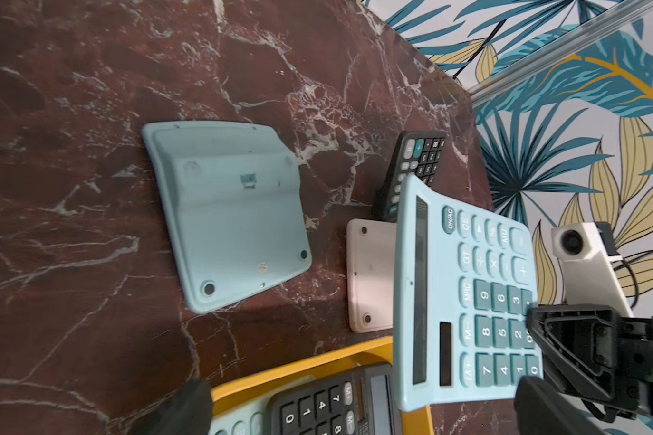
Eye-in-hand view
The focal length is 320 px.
Prompt: To get my fingers lined up with the black calculator at (x=333, y=421), which way and how far do I move sideways? [inches] Round it. Leave out the unit. Positive means left.
Response: +1

Prompt: Say the depth of the black calculator at (x=333, y=421). [inches] Round it. Leave out the unit.
Response: 10

